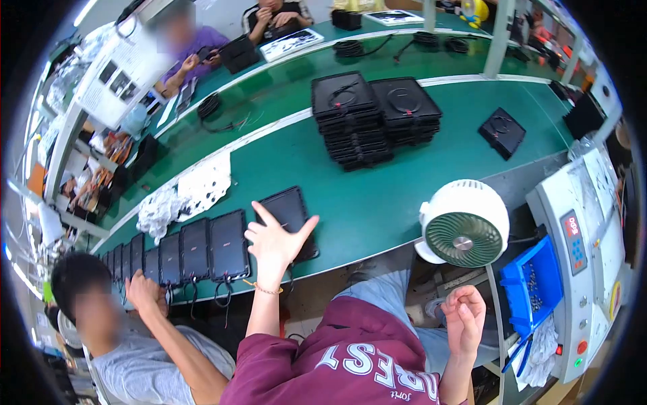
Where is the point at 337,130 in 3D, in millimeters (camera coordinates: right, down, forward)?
(28, -161, 373)

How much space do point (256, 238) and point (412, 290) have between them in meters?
1.009

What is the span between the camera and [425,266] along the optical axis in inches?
40.61

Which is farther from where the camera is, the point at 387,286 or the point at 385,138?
the point at 387,286

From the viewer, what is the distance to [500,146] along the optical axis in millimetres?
377

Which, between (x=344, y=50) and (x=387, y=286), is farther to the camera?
(x=344, y=50)

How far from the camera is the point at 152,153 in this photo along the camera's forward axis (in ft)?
2.513

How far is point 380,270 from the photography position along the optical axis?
561 millimetres

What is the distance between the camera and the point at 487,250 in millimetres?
229

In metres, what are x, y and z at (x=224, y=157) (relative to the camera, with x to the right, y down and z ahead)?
(-0.300, -0.177, 0.566)

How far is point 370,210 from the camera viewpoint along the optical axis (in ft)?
1.403

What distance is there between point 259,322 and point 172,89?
1525mm

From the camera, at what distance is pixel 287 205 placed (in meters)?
0.456

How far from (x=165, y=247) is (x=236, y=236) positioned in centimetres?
32.0

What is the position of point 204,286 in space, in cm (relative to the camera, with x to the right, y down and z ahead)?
(-30.1, 18.1, 44.1)

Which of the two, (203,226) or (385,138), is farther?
(203,226)

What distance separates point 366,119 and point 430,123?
13.0cm

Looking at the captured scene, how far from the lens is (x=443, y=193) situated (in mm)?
278

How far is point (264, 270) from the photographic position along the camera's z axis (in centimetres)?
33.1

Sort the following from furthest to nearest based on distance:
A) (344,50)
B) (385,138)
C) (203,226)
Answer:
(344,50), (203,226), (385,138)

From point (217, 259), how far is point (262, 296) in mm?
209

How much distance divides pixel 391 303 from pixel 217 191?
560 millimetres

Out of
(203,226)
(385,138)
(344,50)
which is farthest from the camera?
(344,50)
